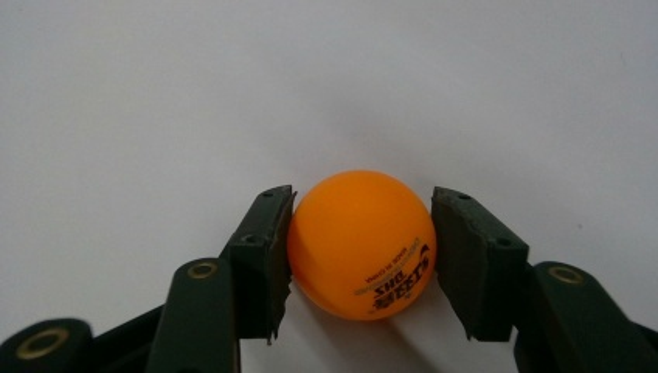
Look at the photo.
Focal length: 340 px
Give me the width of the orange ball, please. (in mm) A rough figure will do. From the image, the width of the orange ball is estimated at 36 mm.
What distance is the orange ball from the camera at? (in mm) A rough figure will do. The orange ball lies at roughly 73 mm from the camera.
